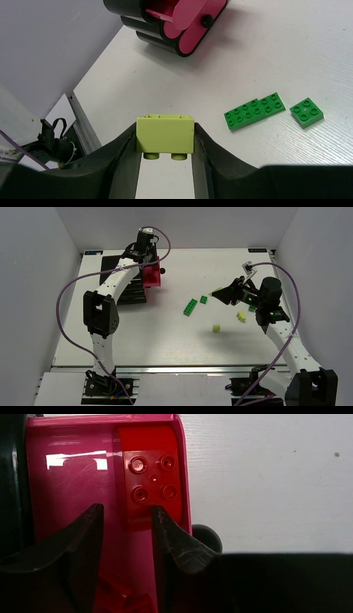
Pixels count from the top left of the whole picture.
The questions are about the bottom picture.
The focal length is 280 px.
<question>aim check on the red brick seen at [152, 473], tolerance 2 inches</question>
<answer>yes</answer>
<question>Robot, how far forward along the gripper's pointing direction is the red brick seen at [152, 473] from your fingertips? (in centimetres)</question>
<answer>1.7</answer>
